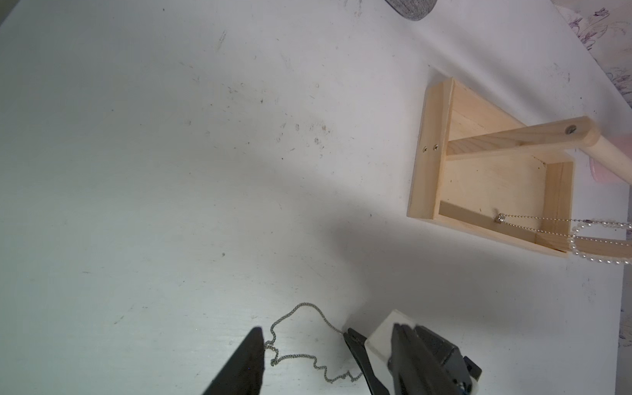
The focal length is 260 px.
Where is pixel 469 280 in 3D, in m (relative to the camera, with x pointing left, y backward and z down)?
(-0.207, -0.337, 0.105)

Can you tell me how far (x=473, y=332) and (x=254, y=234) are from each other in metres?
0.322

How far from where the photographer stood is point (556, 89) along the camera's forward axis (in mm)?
441

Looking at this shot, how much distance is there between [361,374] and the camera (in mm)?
268

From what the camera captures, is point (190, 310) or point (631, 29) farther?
point (631, 29)

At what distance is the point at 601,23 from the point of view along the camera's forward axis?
0.489 metres

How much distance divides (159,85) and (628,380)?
1.024m

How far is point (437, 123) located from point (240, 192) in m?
0.220

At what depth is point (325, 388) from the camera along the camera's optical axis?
0.824 feet

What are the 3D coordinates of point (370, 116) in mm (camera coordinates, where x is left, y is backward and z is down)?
(-59, -274, -82)

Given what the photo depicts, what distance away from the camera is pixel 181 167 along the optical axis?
204mm

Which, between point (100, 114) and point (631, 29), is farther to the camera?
point (631, 29)

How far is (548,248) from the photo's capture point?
38.3 centimetres

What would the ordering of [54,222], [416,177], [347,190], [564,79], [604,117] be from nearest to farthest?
[54,222] → [347,190] → [416,177] → [564,79] → [604,117]

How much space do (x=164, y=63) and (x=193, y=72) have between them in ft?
0.065

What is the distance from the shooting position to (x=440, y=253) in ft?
1.034

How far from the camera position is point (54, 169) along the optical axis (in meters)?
0.176

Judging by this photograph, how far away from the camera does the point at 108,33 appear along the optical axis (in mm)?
187

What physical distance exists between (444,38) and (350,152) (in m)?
0.208

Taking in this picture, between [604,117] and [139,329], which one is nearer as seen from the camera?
[139,329]

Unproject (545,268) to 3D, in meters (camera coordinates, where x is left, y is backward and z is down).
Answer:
(-0.391, -0.417, 0.113)

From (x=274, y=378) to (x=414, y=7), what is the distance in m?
0.372

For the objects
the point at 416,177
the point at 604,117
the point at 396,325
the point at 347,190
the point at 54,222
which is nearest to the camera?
the point at 396,325
